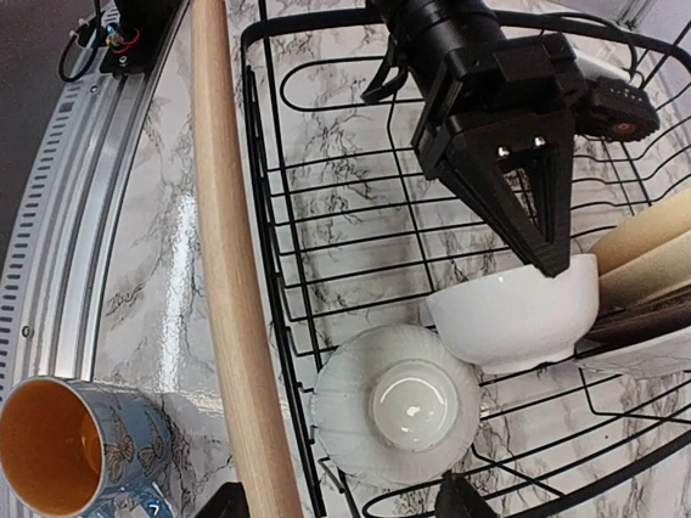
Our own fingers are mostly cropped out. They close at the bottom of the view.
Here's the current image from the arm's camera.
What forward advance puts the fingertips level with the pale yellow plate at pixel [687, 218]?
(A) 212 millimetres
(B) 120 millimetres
B

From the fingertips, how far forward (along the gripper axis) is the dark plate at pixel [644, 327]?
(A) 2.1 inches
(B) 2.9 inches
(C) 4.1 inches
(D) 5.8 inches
C

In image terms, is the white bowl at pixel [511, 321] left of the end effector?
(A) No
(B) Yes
A

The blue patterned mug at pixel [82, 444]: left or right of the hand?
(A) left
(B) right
A

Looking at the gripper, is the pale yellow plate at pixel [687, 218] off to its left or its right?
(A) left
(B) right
B

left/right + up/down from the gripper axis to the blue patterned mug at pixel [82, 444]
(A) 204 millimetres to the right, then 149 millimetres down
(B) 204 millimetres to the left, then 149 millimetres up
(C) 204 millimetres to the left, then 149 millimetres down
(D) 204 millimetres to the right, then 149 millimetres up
C

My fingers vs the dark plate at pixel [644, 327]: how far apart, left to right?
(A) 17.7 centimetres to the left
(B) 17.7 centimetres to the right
B

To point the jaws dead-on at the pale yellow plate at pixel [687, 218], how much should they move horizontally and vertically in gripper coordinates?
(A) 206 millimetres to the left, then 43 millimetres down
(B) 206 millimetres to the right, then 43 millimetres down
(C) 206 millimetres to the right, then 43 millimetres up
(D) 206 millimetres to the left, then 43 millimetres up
C

